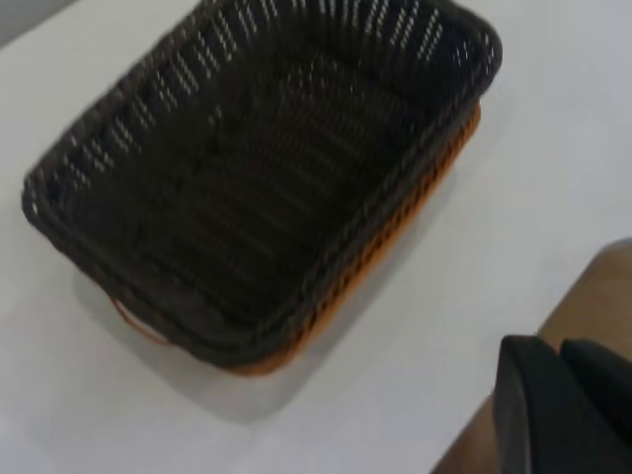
- Of the black basket near (267, 168) and the brown basket near (330, 301), which sits deeper in the scene?
= black basket
- For this image, determine the depth of the spot at (213, 97). Answer in inches.
= 20.6
- Need to know if the spot at (280, 385) is further from the camera than the spot at (45, 116). Answer yes or no.
= no
- Measure the black basket near (267, 168) to the spot at (152, 153), straight line. Answer in inches.
= 3.7
- what depth is the spot at (4, 158) at
Answer in inches.
= 21.4
